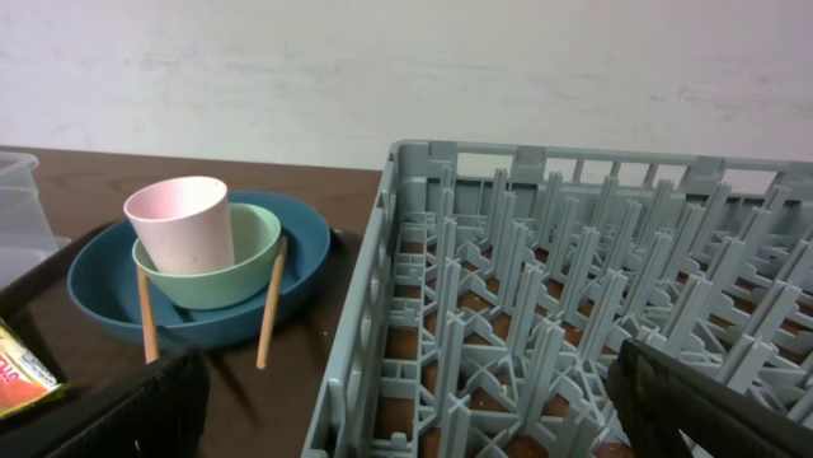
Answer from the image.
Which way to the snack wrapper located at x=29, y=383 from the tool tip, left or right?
left
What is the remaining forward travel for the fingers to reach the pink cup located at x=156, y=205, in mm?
239 mm
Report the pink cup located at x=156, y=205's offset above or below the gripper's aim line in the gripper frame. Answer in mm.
52 mm down
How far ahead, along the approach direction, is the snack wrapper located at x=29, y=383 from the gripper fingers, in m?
0.13 m
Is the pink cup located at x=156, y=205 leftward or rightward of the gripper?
left
